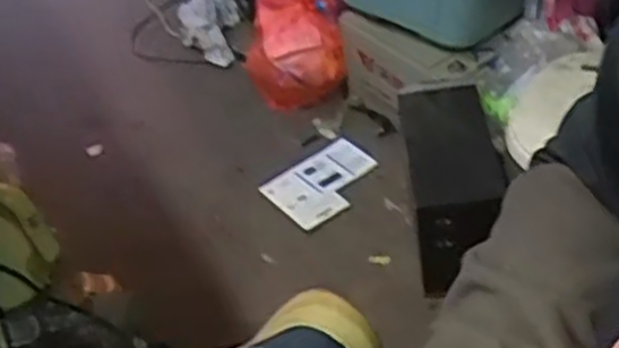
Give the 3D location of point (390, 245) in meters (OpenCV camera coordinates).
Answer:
(0.151, 0.132, 1.521)

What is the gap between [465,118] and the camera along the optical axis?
1.335 m

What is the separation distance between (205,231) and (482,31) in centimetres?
62.8

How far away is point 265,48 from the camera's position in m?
1.830

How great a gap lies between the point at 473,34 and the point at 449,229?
0.426 m

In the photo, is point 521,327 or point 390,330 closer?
point 521,327

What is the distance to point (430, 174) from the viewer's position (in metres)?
1.234

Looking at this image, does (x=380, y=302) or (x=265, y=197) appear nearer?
(x=380, y=302)

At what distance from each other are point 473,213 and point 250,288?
42.9 cm

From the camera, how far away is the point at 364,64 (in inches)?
66.81

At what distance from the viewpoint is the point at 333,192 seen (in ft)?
5.210

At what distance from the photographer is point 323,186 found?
1601 mm

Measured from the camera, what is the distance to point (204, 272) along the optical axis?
144.6 centimetres

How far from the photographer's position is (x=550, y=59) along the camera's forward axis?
1.358 meters

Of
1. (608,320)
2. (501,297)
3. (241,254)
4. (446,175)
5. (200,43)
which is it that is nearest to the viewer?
(608,320)

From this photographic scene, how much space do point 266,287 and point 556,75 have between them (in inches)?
24.52

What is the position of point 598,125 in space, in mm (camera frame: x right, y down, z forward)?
(131, -22, 369)

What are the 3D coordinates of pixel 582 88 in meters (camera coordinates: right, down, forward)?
(0.450, -0.140, 1.343)

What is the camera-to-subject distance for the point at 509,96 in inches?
54.39

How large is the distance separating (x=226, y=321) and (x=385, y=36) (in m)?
0.614

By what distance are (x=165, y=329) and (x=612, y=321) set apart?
47.21 inches

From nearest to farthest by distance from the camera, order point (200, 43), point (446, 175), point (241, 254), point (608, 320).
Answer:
point (608, 320) → point (446, 175) → point (241, 254) → point (200, 43)

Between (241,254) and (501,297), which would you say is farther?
(241,254)
